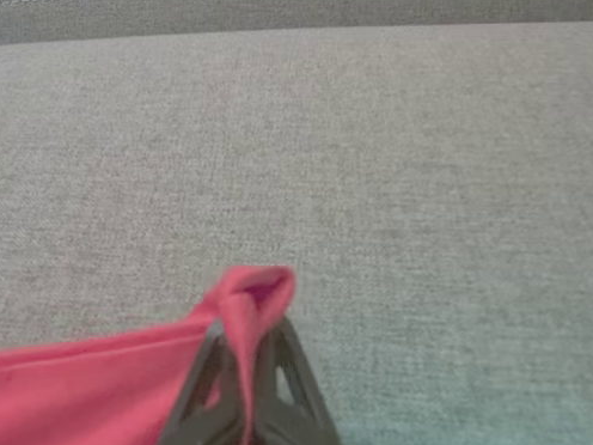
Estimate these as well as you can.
The camera is separated from pixel (386, 348) by 0.12 m.
Pixel (386, 348) and pixel (491, 397) sit about 0.02 m from each other.
From the viewpoint of this photo, pixel (55, 262) is 0.13 m away.
Along the camera's viewing axis, pixel (491, 397) is 0.11 m out.
The distance of pixel (340, 258) from pixel (519, 409) is about 0.05 m.
The vector from pixel (171, 263) to pixel (367, 353) has a length of 0.05 m.
